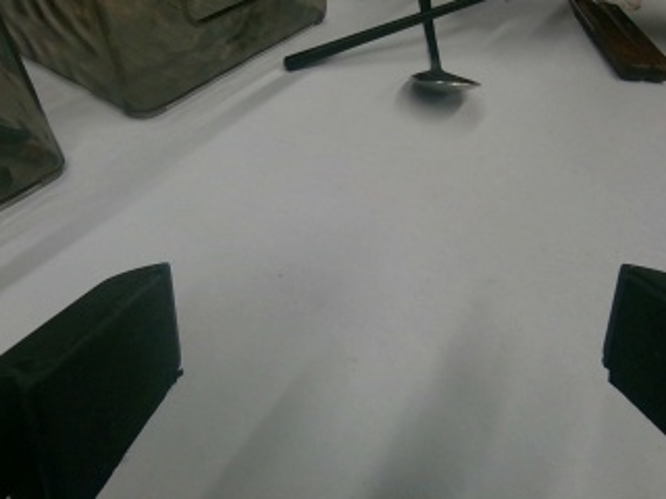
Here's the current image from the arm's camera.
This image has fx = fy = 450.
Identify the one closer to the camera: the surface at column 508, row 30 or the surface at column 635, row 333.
The surface at column 635, row 333.
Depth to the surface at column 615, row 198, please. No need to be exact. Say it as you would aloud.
Two hundred five millimetres.
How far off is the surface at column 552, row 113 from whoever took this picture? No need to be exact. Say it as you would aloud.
Two hundred forty-five millimetres.
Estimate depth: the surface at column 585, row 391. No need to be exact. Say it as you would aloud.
One hundred forty-three millimetres.
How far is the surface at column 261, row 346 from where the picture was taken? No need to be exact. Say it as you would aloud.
One hundred forty-five millimetres.
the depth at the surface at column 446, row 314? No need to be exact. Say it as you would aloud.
One hundred fifty-seven millimetres.
